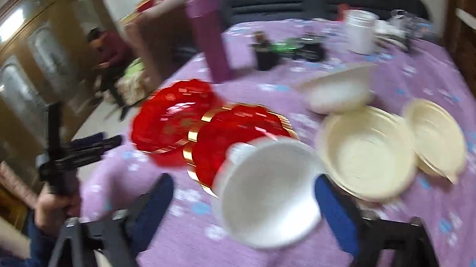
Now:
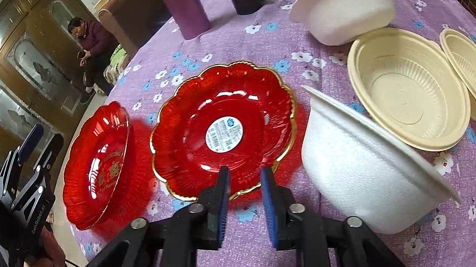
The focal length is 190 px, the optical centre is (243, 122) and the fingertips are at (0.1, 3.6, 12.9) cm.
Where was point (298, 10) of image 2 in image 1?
[301, 88]
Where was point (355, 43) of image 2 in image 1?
[336, 119]
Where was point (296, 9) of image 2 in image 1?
[300, 87]
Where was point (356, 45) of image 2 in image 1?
[336, 121]
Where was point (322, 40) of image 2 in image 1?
[316, 110]
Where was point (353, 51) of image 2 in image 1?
[331, 126]
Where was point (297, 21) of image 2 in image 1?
[300, 92]
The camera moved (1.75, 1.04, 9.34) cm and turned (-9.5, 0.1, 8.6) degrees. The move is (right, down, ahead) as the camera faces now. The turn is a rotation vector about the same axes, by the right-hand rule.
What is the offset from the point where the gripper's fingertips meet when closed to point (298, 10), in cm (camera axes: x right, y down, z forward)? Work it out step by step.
Same point in image 1: (301, 88)
Lens distortion: too large to triangulate
Depth ≈ 16.8 cm
Right of the camera ≈ 5.8 cm
Down from the camera ≈ -11.7 cm
Offset = (right, down, depth) - fingertips = (5.8, -11.7, 16.8) - (0.1, 3.6, 12.9) = (5.7, -15.3, 3.9) cm
Would closing now pinch that exact spot? no
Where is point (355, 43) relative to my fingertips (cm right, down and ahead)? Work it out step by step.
Same point in image 1: (336, 119)
Lens distortion: too large to triangulate
Depth ≈ 15.2 cm
Right of the camera ≈ 11.1 cm
Down from the camera ≈ -7.8 cm
Offset = (right, down, depth) - fingertips = (11.1, -7.8, 15.2) - (0.1, 3.6, 12.9) = (11.0, -11.4, 2.3) cm
Would closing now pinch that exact spot? no
